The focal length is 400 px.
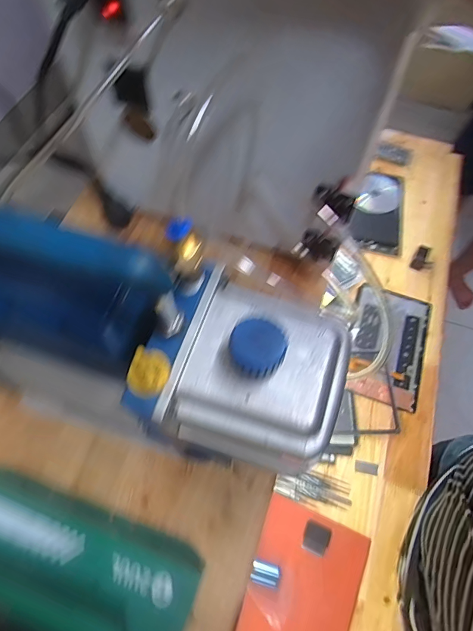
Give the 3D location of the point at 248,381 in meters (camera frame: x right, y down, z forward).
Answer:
(0.008, 0.043, 0.262)

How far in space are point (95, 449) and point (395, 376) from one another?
521 mm

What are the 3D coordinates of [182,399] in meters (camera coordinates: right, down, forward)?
(-0.035, 0.055, 0.262)

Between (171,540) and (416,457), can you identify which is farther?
(416,457)

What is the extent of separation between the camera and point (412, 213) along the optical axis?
838 millimetres

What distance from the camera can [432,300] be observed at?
78.2 cm

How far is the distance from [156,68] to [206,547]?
401 mm

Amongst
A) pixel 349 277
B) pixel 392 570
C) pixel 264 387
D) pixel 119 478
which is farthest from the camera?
pixel 349 277

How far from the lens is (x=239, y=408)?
25.8cm

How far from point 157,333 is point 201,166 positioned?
220 millimetres

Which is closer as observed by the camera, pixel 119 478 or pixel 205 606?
pixel 205 606

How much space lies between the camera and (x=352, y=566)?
571 mm

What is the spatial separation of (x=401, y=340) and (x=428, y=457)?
201 mm

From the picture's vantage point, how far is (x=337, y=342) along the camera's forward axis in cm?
27.9

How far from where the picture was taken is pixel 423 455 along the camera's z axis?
0.640 m

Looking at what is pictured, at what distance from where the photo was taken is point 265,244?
1.550 ft

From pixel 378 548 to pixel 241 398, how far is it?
476mm

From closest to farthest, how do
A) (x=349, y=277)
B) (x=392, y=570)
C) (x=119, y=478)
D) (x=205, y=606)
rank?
(x=205, y=606) < (x=119, y=478) < (x=392, y=570) < (x=349, y=277)

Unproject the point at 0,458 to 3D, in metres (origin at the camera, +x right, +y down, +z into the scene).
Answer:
(-0.219, 0.132, 0.375)

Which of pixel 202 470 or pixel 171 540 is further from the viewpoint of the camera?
pixel 202 470

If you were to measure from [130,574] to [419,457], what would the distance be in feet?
1.701

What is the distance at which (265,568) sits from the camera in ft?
1.761

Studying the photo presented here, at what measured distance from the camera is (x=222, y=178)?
0.415 metres
